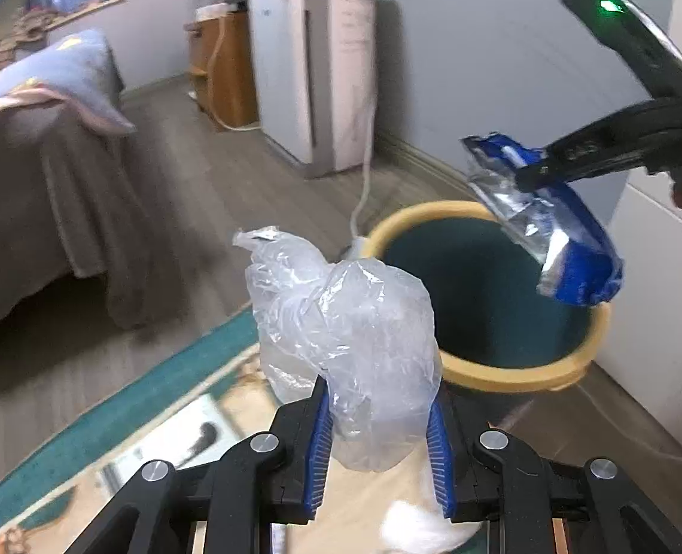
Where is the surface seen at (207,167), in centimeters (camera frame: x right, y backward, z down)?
(-45.9, -116.0, -37.0)

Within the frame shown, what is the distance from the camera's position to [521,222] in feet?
0.739

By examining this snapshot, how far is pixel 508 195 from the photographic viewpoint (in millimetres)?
235

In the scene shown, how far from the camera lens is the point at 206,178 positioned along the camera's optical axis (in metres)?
1.100

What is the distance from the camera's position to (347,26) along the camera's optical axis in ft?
2.581

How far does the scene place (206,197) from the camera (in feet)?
3.308

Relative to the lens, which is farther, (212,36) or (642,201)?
(212,36)

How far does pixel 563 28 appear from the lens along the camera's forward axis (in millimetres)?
463

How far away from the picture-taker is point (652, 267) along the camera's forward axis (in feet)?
1.215

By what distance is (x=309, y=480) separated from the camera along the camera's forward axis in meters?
0.072

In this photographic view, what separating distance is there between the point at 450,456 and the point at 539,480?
0.022 meters

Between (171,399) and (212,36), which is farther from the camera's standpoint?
(212,36)

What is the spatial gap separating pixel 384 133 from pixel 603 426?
983mm

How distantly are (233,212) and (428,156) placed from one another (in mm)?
547

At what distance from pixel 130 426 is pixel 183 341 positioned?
389mm

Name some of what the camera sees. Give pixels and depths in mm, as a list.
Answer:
- couple white tissue wads (416, 529): 192 mm

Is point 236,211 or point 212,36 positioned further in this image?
point 212,36

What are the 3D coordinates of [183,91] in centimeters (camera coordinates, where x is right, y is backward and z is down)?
(-114.0, -218.8, -129.1)
